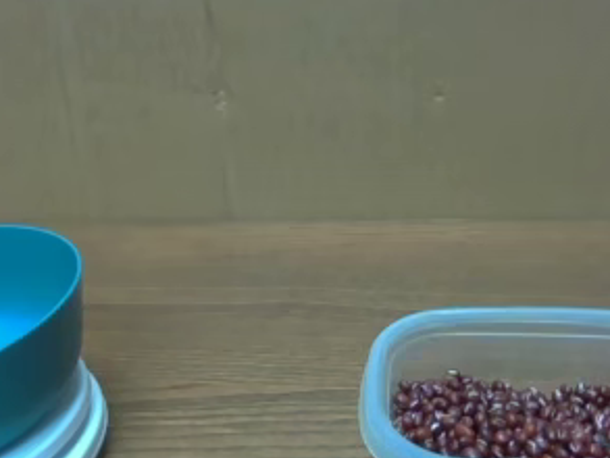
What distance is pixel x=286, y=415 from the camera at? 0.389 metres
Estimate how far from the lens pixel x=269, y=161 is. 0.631 metres
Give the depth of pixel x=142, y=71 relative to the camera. 0.614 metres
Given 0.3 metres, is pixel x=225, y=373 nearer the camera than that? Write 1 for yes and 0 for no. 0
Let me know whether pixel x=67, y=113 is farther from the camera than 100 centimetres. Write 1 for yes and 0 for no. 0
